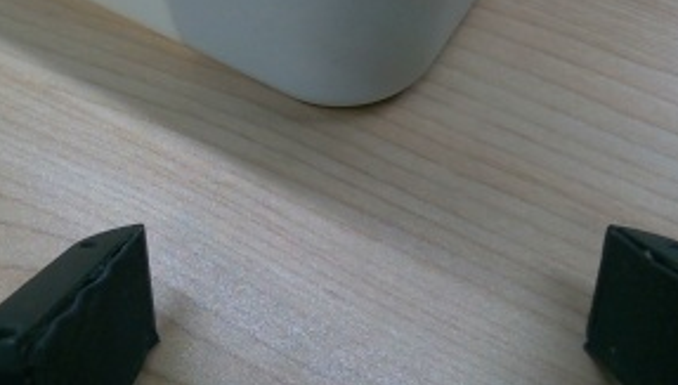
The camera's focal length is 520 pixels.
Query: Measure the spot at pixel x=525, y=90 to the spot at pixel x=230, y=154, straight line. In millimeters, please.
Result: That's roughly 74 mm.
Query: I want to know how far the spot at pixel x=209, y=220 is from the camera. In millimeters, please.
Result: It's about 111 mm away.
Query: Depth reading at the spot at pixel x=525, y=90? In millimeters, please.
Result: 130 mm.
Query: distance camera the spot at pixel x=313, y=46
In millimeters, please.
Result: It's 106 mm away.
